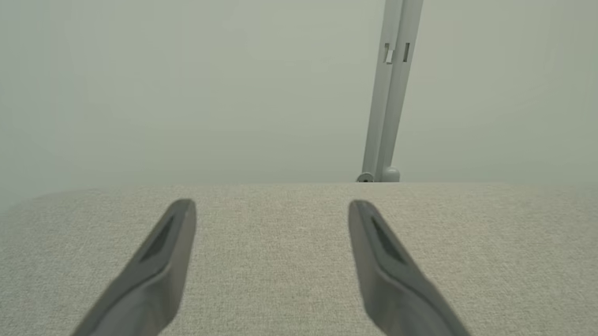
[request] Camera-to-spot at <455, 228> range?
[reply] The spot at <455, 228> is at a depth of 41.9 cm.
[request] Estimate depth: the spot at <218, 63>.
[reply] The spot at <218, 63> appears at a camera distance of 70.8 cm.
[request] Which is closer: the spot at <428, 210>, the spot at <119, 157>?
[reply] Of the two, the spot at <428, 210> and the spot at <119, 157>, the one nearest the camera is the spot at <428, 210>.
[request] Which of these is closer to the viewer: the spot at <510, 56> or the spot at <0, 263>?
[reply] Comparing the spot at <510, 56> and the spot at <0, 263>, the smaller distance from the camera belongs to the spot at <0, 263>.
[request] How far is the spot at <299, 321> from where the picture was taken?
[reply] The distance from the camera to the spot at <299, 321> is 28.9 cm.
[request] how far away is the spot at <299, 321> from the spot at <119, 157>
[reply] From the spot at <119, 157> to the spot at <299, 321> it is 61.2 cm.
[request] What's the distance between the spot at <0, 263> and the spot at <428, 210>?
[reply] The segment joining the spot at <0, 263> and the spot at <428, 210> has a length of 45.4 cm.
